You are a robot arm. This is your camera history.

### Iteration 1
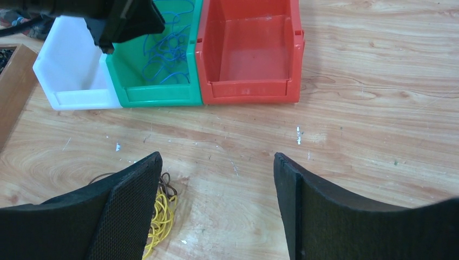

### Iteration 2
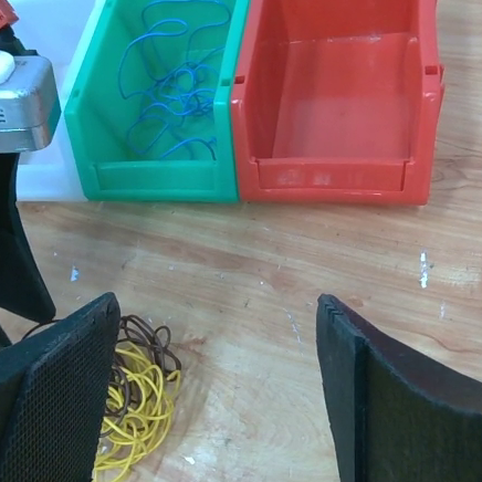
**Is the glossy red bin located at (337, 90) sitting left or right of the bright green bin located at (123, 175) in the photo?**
right

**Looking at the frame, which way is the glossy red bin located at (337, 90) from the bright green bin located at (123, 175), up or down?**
up

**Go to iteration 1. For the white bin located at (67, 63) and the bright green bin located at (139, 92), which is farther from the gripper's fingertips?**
the white bin

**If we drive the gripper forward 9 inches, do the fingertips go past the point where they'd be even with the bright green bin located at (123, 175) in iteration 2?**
yes

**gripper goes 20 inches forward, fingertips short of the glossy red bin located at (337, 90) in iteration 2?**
no

